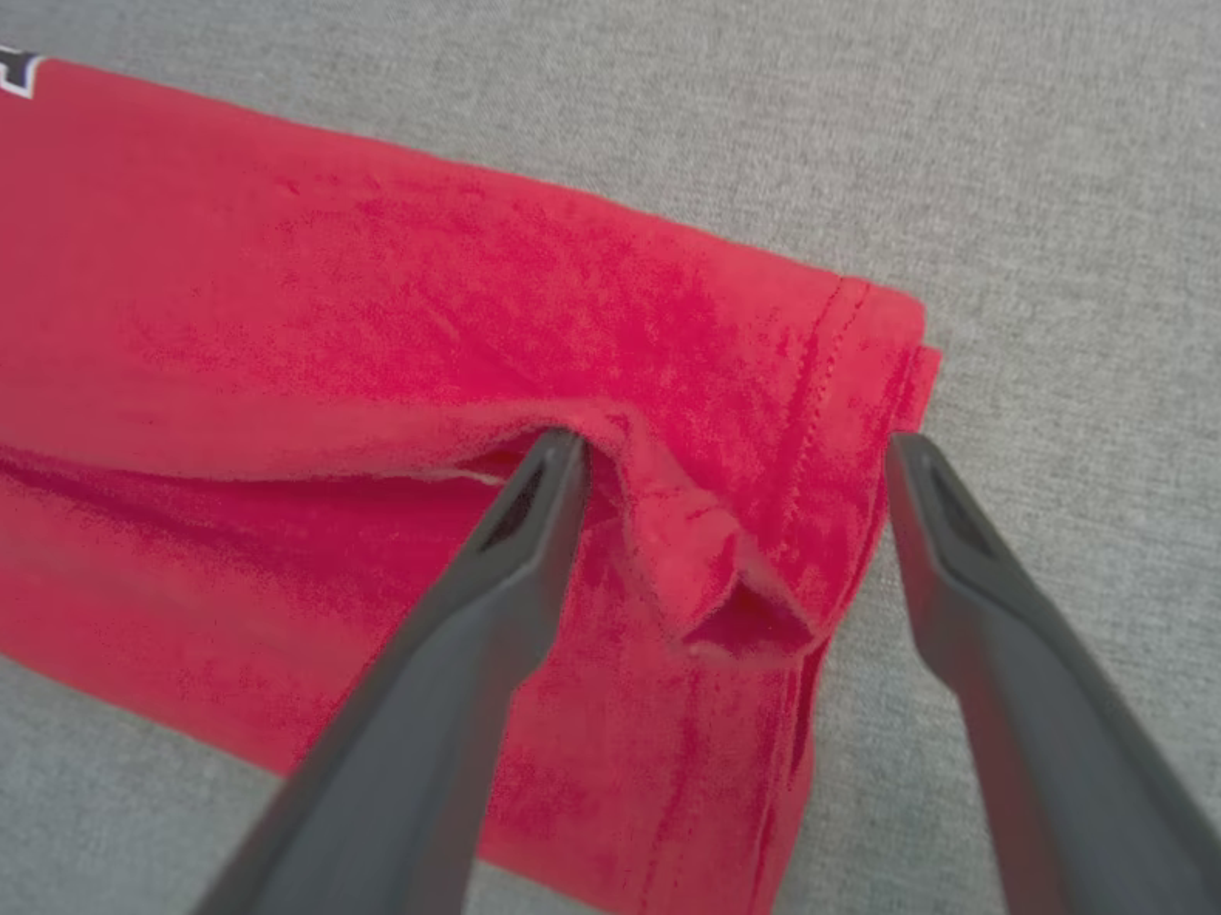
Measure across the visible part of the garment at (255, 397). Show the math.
Actual size ≈ 13.3 cm
Edges: (158, 719), (335, 135)
Size in the image = √((335 - 158)² + (719 - 135)²) = 610 px
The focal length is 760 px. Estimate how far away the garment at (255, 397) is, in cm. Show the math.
Depth = focal length × actual size / size in the image = 760 × 13.3 / 610 = 16.6 cm
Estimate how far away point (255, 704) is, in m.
0.15
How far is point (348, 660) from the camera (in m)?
0.15
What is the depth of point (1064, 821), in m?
0.06
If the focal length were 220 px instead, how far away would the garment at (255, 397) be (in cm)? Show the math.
Depth = focal length × actual size / size in the image = 220 × 13.3 / 610 = 4.8 cm
